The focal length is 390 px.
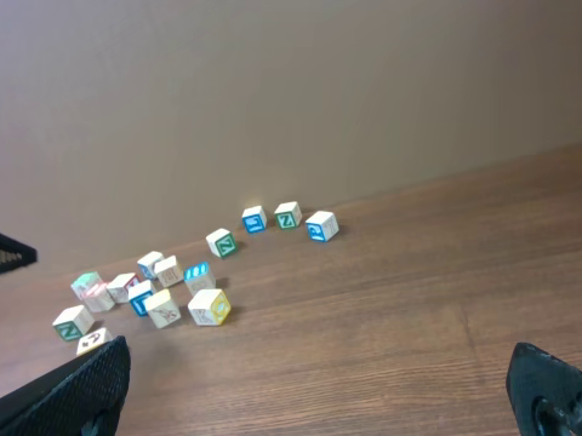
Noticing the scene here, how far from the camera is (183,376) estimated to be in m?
0.39

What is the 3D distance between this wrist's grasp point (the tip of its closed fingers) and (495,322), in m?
0.28

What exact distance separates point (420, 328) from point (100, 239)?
0.59m

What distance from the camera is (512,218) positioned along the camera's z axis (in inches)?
17.24

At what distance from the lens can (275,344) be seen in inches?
15.22

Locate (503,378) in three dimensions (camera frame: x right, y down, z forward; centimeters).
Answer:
(15.3, 11.5, 27.0)

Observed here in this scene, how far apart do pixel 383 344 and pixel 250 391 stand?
12.3 cm

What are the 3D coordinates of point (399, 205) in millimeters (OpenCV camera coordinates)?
(158, -19, 561)

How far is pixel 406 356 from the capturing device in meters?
0.32

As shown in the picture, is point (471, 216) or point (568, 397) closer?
point (568, 397)

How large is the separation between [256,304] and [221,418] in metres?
0.15

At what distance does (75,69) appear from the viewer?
584mm

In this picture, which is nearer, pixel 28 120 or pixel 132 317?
pixel 132 317

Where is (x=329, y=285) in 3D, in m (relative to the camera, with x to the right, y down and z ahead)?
(0.044, 0.076, 0.444)

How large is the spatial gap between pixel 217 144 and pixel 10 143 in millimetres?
330

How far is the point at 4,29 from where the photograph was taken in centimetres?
56.7

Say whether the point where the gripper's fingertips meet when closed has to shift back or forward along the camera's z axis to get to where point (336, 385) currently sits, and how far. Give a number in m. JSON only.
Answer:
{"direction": "forward", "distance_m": 0.222}

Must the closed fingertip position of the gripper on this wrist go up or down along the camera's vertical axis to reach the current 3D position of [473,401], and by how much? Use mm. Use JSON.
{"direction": "down", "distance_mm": 93}

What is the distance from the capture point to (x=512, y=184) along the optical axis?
0.51 metres

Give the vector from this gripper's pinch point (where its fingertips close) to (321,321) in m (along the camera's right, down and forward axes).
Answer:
(0.025, 0.069, 0.298)

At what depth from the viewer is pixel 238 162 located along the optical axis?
625 millimetres

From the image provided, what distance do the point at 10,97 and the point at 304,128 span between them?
44.2cm

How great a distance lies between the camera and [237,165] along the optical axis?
627mm

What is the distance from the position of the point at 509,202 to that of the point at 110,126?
0.58m

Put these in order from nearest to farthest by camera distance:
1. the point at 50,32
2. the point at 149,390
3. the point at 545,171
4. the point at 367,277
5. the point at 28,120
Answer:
the point at 149,390
the point at 367,277
the point at 545,171
the point at 50,32
the point at 28,120

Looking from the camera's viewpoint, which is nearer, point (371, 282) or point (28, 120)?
point (371, 282)

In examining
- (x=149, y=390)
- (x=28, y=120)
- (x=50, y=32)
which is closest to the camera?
(x=149, y=390)
